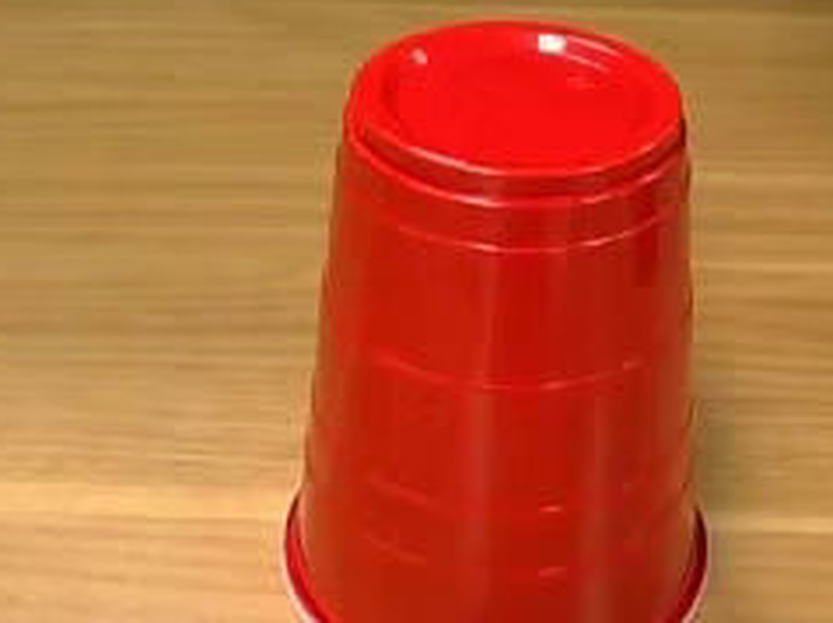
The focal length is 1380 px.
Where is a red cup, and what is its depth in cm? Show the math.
Location: (491, 537)
Endpoints: (316, 364), (687, 364)
Size in the image = 687 - 316 = 371 px
Physical size ≈ 7.0 cm
Depth = focal length × physical size / size in the image = 1380 × 7.0 / 371 = 26.0 cm
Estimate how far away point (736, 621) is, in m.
0.294
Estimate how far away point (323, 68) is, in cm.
50.3
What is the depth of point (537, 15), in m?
0.548
